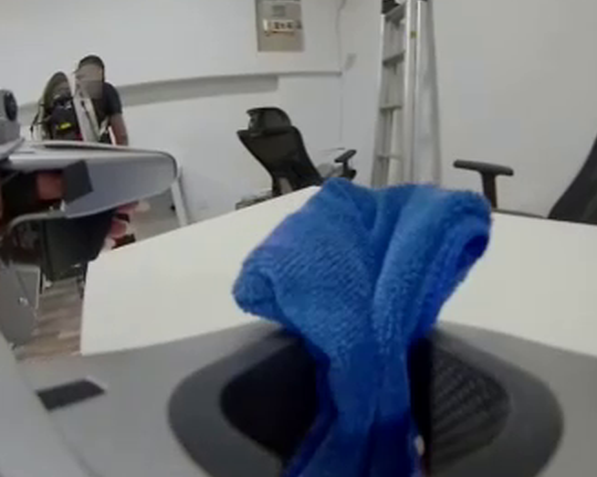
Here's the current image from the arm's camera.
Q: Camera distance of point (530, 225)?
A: That's 35 cm.
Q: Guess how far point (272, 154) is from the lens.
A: About 177 cm.
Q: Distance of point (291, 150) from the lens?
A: Maybe 166 cm.
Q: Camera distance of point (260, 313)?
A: About 9 cm.
